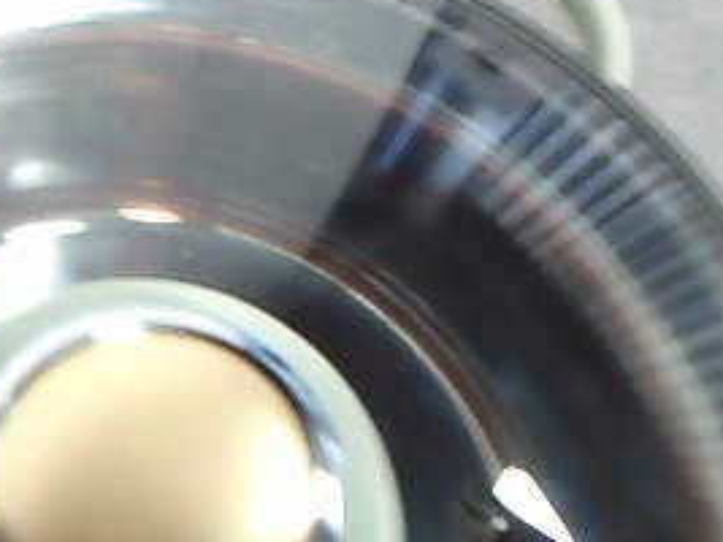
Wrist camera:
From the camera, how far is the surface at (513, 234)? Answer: Looks like 10.2 in.
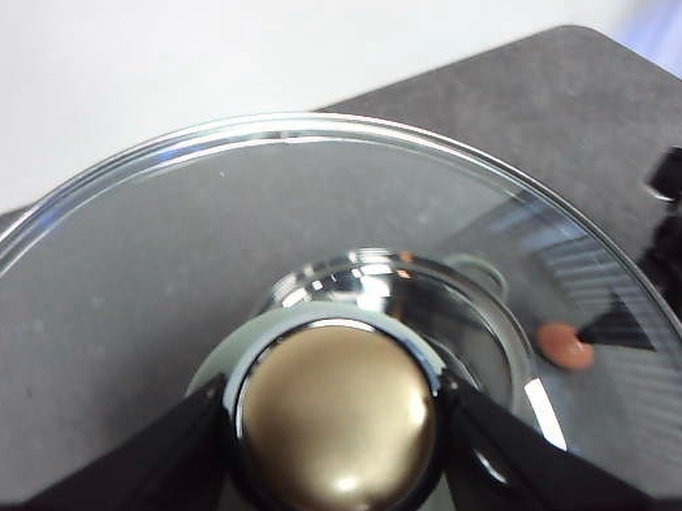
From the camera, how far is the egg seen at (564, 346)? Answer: Looks like 24.1 in.
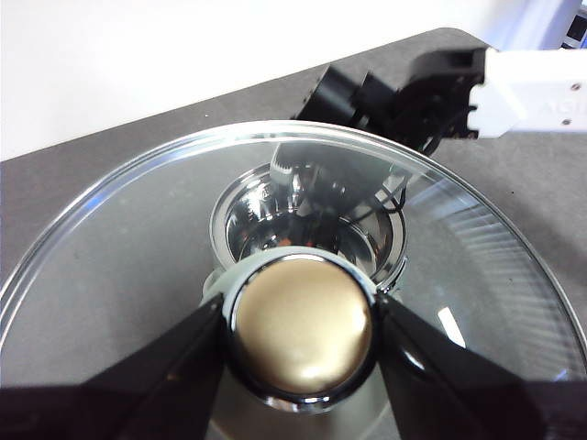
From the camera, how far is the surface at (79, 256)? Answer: Looks like 24.2 in.
